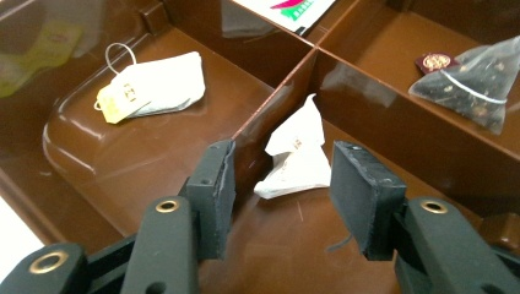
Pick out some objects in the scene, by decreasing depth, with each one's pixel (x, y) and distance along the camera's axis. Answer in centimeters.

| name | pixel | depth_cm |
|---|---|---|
| white tea bag | [175, 83] | 16.4 |
| pyramid tea bag | [477, 87] | 15.2 |
| white tea bag | [301, 163] | 13.7 |

